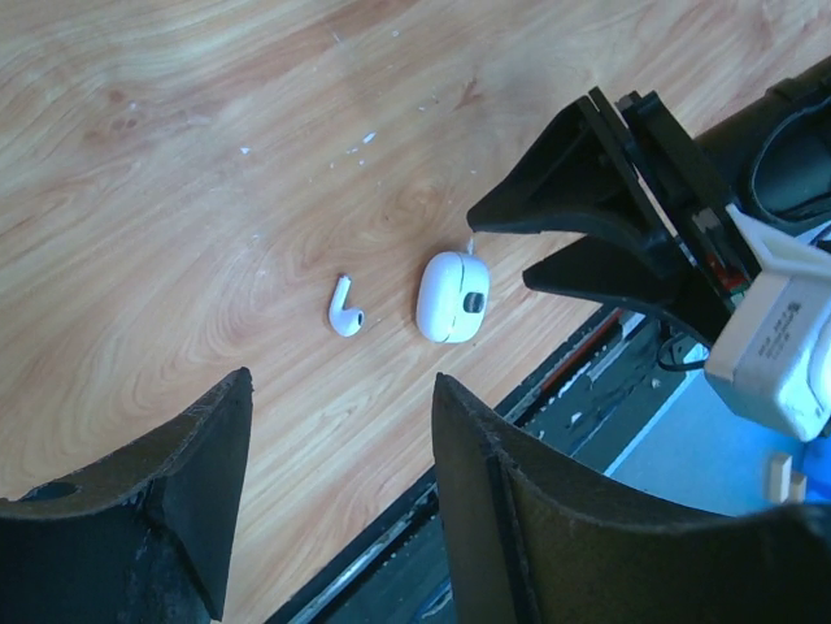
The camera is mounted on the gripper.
Measured only along the gripper's pointing direction, how far away from the fingertips is the earbud?
=> roughly 10.7 cm
Tell me the sideways distance I'd have to cover to line up with the charging case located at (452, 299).
=> 6.1 cm right
If the hand keeps moving straight where it points, how far until the fingertips are level with the charging case?
=> roughly 12.9 cm
